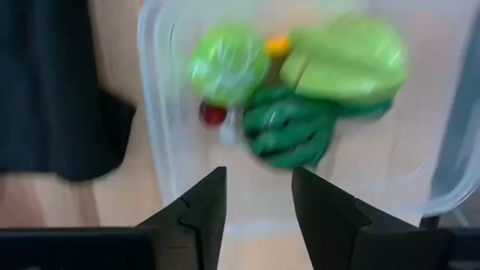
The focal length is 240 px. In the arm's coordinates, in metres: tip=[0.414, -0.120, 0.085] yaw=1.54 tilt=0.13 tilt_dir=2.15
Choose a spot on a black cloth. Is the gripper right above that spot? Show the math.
Black cloth: at (65, 123)
Going straight down, the gripper lands at: (250, 148)
Gap right in the image ≈ -0.122 m
Gap up in the image ≈ 0.013 m
Image right, in the arm's axes = (cos(yaw), sin(yaw)) = (cos(1.54), sin(1.54)) = (0.031, 1.000)
Image up, in the arm's axes = (-sin(yaw), cos(yaw)) = (-1.000, 0.031)
Move = gap right × image right + gap up × image up = -0.122 × (0.031, 1.000) + 0.013 × (-1.000, 0.031) = (-0.017, -0.122) m
Goal = tip + move = (0.414, -0.120) + (-0.017, -0.122) = (0.397, -0.242) m
Length of the move = √((-0.017)² + (-0.122)²) = 0.123 m
Lined up (within 0.02 m)? 0.123 ≥ 0.02, so no
